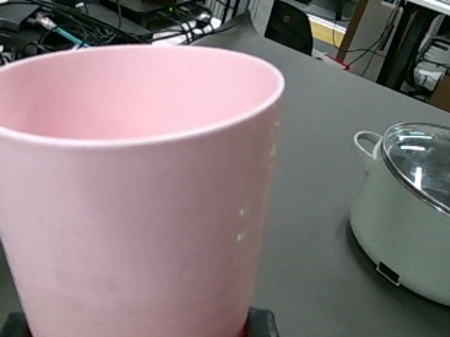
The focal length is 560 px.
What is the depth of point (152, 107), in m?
0.154
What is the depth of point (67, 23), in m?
1.035
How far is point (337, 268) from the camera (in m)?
0.711
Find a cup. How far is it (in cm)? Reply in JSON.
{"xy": [125, 158], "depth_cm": 9.3}
